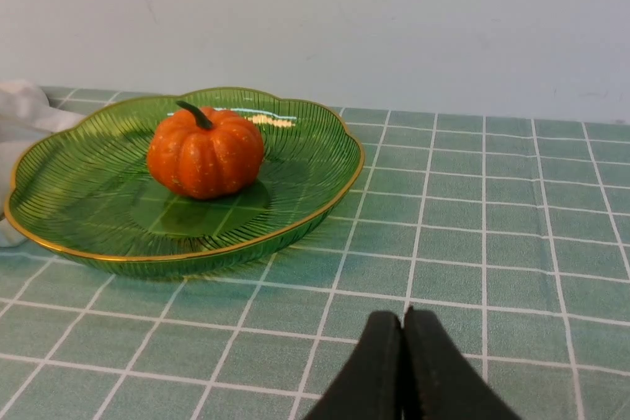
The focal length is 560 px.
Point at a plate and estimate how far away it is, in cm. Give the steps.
Pixel: (180, 260)
Endpoints: (5, 207), (364, 163)
Apparent size = √((364 − 5)² + (207 − 163)²) = 362 px
Physical size ≈ 23.6 cm
Distance from the camera = focal length × physical size / apparent size = 560 × 23.6 / 362 = 36.5 cm
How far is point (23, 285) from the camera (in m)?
0.359
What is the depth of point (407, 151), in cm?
49.2
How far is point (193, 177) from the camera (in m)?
0.407
